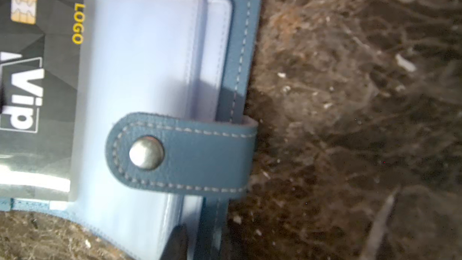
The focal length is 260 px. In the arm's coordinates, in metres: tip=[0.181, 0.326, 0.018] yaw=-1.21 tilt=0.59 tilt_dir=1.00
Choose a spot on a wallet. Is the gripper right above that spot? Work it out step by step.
Wallet: pixel (162, 56)
Where the gripper would land: (199, 238)
Gap right in the picture ≈ -0.010 m
Gap up in the picture ≈ 0.062 m
Picture right, in the arm's axes = (cos(yaw), sin(yaw)) = (cos(-1.21), sin(-1.21)) = (0.353, -0.936)
Picture up, in the arm's axes = (-sin(yaw), cos(yaw)) = (0.936, 0.353)
Move = gap right · picture right + gap up · picture up = -0.010 · (0.353, -0.936) + 0.062 · (0.936, 0.353) = (0.055, 0.031) m
New position = tip + move = (0.181, 0.326) + (0.055, 0.031) = (0.236, 0.357) m
Distance to move = √(0.055² + 0.031²) = 0.063 m
Lined up (within 0.02 m)? 0.063 ≥ 0.02, so no
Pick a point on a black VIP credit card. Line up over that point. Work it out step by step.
Black VIP credit card: pixel (11, 18)
Where the gripper would land: (199, 238)
Gap right in the picture ≈ -0.071 m
Gap up in the picture ≈ 0.078 m
Picture right, in the arm's axes = (cos(yaw), sin(yaw)) = (cos(-1.21), sin(-1.21)) = (0.353, -0.936)
Picture up, in the arm's axes = (-sin(yaw), cos(yaw)) = (0.936, 0.353)
Move = gap right · picture right + gap up · picture up = -0.071 · (0.353, -0.936) + 0.078 · (0.936, 0.353) = (0.048, 0.094) m
New position = tip + move = (0.181, 0.326) + (0.048, 0.094) = (0.229, 0.420) m
Distance to move = √(0.048² + 0.094²) = 0.106 m
Lined up before moving (within 0.02 m)? 0.106 ≥ 0.02, so no
